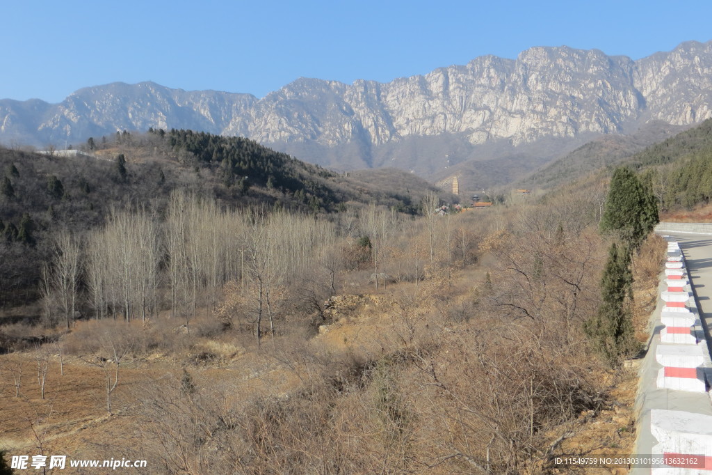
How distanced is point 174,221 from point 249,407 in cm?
3211

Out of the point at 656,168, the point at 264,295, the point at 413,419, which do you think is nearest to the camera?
the point at 413,419

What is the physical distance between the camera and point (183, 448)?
6578mm

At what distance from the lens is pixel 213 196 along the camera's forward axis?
5353 centimetres

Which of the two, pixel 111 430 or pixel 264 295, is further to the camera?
pixel 264 295

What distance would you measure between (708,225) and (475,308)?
2772 centimetres

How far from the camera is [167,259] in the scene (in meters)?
42.0

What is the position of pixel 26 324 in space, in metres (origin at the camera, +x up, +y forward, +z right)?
(-6.38, 30.45, -24.07)

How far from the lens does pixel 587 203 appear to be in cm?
3825

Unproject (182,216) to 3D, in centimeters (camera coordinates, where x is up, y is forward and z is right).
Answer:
(194, 3809, -1587)

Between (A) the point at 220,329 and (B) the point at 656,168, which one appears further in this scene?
(B) the point at 656,168

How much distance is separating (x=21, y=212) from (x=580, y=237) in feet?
150

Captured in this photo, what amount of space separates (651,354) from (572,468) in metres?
2.91

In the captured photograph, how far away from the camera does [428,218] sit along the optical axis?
3909 centimetres

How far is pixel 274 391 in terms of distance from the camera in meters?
10.9

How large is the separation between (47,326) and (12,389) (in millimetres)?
14288

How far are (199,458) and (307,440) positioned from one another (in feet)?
5.33

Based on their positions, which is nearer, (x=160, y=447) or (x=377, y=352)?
(x=160, y=447)

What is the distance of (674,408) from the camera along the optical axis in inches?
180

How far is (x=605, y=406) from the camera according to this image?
20.2 feet

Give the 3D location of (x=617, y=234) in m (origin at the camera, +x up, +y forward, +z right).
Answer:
(0.12, 16.25, 10.21)

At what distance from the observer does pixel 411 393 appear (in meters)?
6.09

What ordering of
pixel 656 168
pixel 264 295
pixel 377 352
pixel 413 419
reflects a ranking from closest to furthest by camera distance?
pixel 413 419 → pixel 377 352 → pixel 264 295 → pixel 656 168
